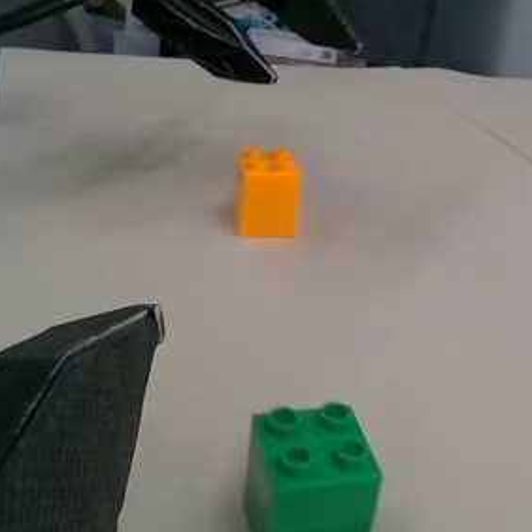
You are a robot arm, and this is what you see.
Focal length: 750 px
### Relative to the orange cube at pixel [270, 191], does the green cube at pixel [314, 491] belong to the foreground or the background of the shot?
the foreground

### If they were exactly equal in size, which would fill more of the frame: the green cube at pixel [314, 491] or the orange cube at pixel [270, 191]?
the green cube

